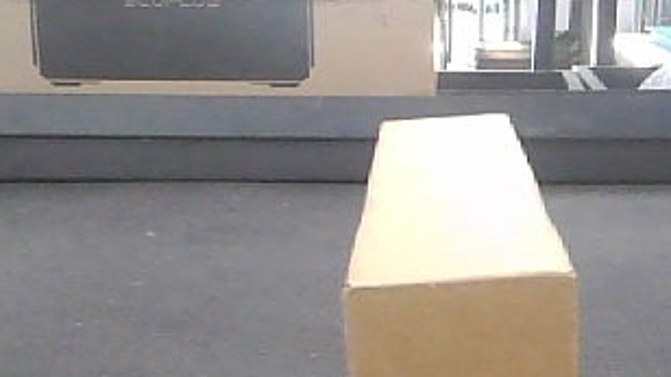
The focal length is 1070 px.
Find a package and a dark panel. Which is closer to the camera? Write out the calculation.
Package: pixel (460, 347), depth ≈ 24.9 cm
Dark panel: pixel (175, 38), depth ≈ 96.2 cm
Depths: 24.9 < 96.2
Answer: package
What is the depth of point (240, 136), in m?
0.958
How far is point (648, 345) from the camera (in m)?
0.610
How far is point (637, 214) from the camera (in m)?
0.875
